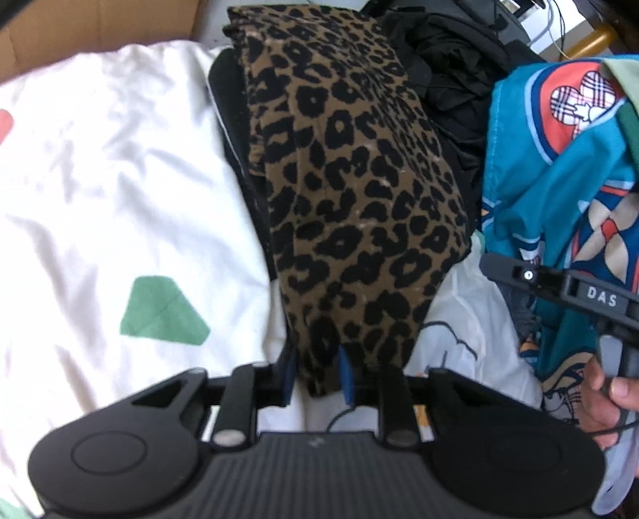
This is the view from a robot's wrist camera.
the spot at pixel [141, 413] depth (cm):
6.1
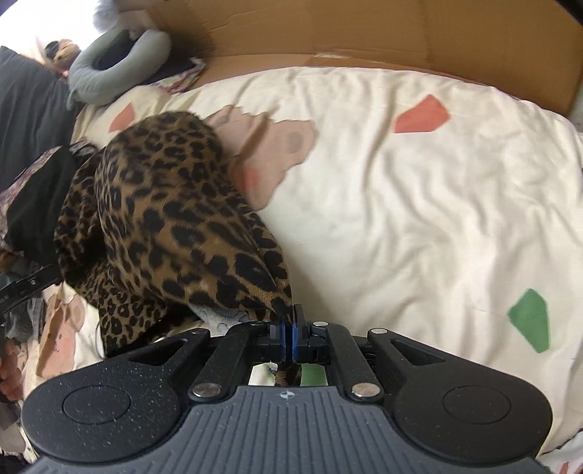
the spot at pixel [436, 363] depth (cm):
6.5
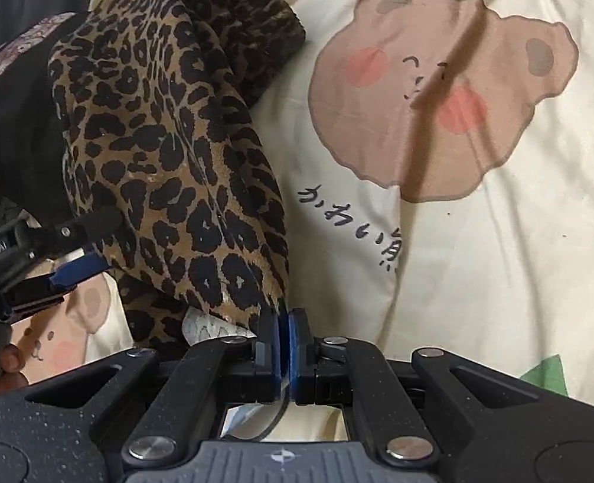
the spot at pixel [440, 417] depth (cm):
7.5
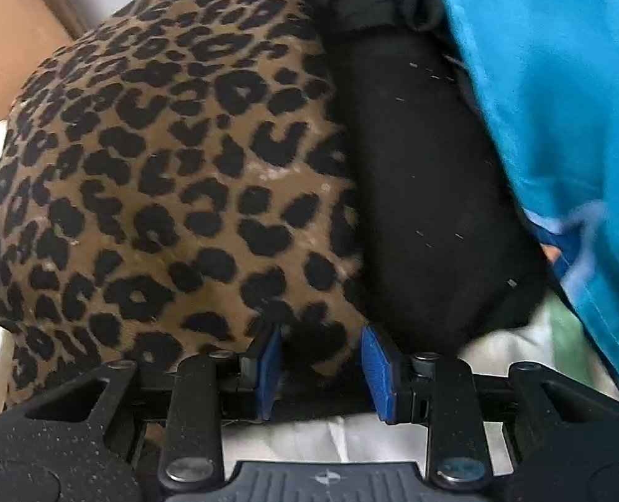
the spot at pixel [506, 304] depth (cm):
18.4
